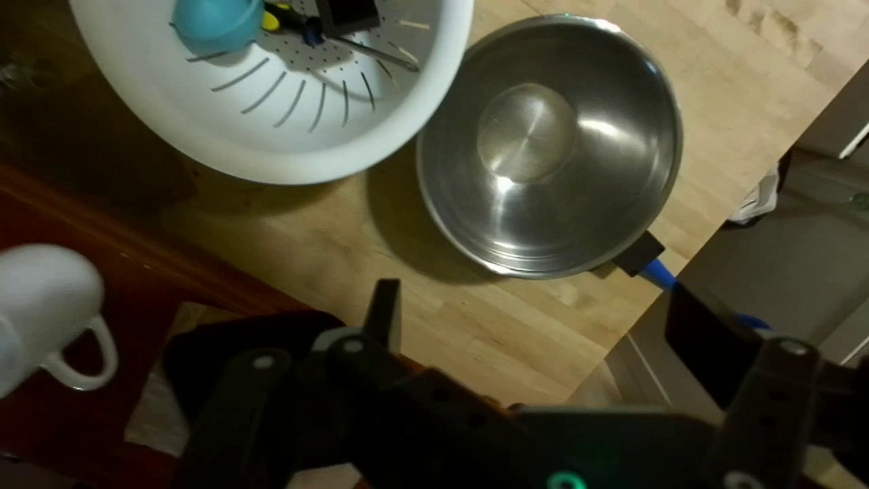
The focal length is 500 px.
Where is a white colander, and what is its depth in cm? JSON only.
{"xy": [288, 113], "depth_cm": 45.2}
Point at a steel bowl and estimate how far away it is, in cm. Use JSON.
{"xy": [550, 141], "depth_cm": 50.7}
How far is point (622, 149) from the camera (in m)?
0.444
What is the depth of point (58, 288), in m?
0.348
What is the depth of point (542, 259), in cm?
44.7
